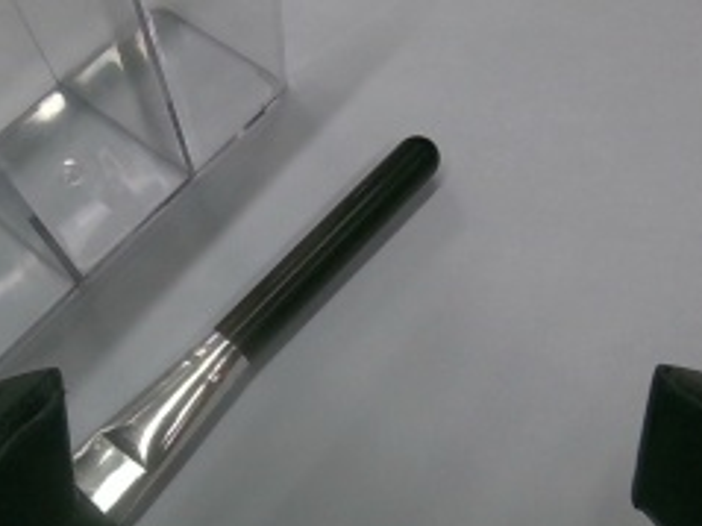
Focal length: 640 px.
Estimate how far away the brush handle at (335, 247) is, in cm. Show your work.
True size ≈ 1.1 cm
Endpoints: (315, 227), (348, 260)
Size in the image = √((348 - 315)² + (260 - 227)²) = 47 px
Distance from the camera = focal length · true size / size in the image = 640 · 1.1 / 47 = 15.0 cm
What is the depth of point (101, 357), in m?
0.16
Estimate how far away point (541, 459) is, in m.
0.14
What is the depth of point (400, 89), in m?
0.18
